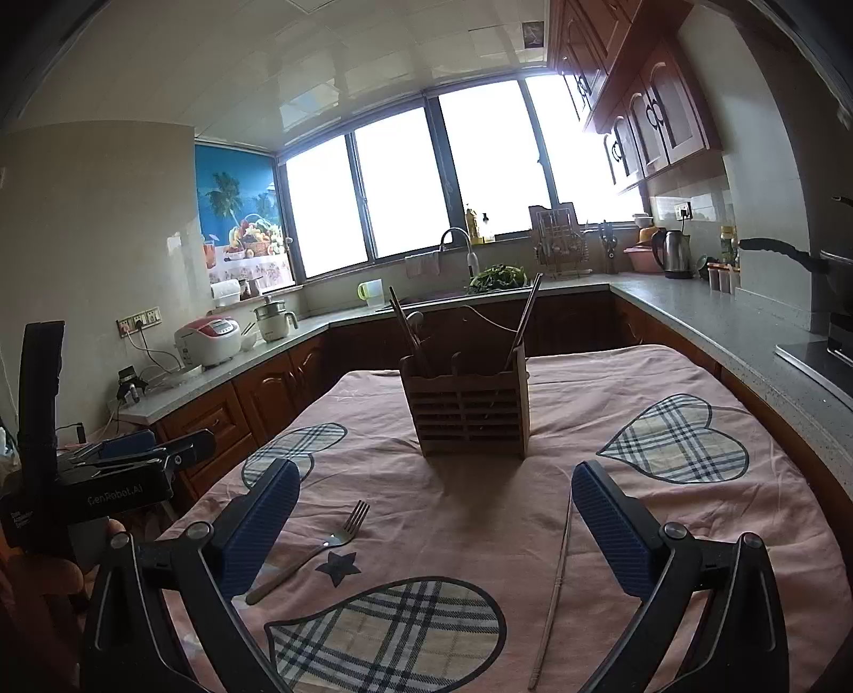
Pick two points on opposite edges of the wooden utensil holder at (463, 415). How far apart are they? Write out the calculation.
Actual span ≈ 14.8 cm
Edges: (411, 413), (527, 400)
Span in pixels = sqrt((527 - 411)^2 + (413 - 400)^2) = 117 px
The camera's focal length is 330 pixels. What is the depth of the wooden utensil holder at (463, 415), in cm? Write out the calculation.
Depth = focal length * actual span / span in pixels = 330 * 14.8 / 117 = 41.7 cm
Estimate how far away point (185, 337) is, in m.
1.145
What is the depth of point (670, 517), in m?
0.225
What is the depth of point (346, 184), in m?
2.156
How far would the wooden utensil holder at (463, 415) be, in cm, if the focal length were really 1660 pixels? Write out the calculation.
Depth = focal length * actual span / span in pixels = 1660 * 14.8 / 117 = 210.0 cm
